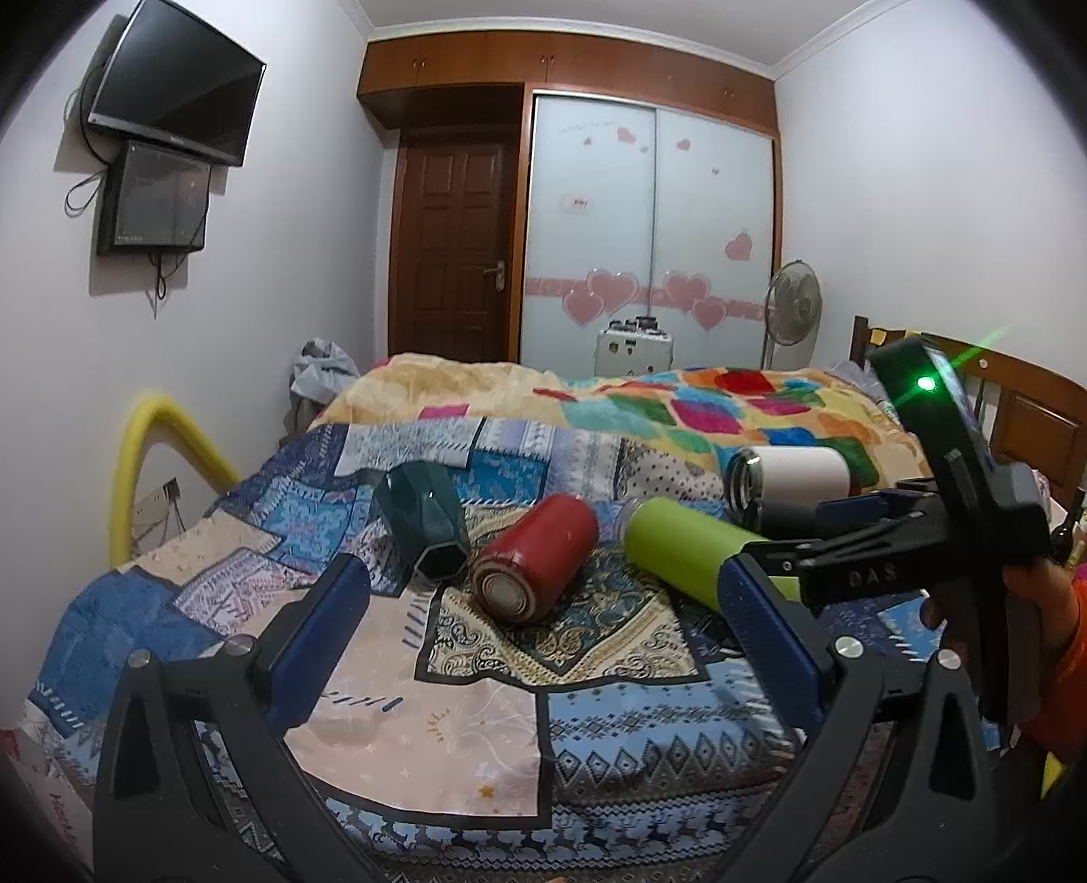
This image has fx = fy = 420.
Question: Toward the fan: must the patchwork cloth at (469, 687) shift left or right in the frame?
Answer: right

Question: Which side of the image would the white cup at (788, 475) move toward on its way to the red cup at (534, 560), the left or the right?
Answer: left

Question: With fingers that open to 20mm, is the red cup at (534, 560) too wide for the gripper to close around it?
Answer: yes

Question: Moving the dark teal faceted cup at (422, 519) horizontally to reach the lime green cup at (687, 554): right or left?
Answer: right

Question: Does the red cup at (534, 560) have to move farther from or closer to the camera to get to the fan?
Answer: farther

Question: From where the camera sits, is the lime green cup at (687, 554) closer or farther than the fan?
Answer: closer

